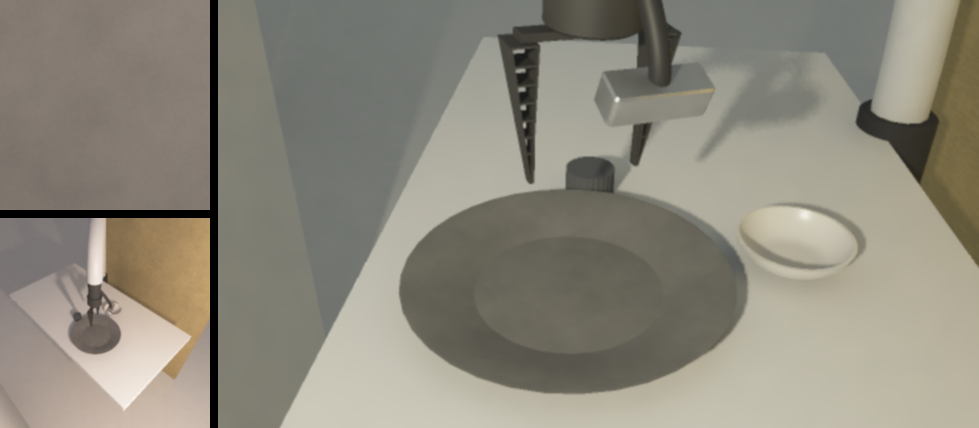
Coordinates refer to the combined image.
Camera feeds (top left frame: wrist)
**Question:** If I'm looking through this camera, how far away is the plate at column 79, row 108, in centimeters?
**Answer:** It's 18.2 centimeters away.

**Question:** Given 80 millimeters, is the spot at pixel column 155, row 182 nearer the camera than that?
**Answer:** no

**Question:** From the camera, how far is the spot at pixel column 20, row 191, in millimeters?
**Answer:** About 192 millimeters.

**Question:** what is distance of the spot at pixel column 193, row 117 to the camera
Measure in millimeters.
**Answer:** 187 millimeters or so.

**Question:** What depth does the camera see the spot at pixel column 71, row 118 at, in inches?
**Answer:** 7.2 inches from the camera.

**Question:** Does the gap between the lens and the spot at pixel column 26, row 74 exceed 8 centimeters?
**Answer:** yes

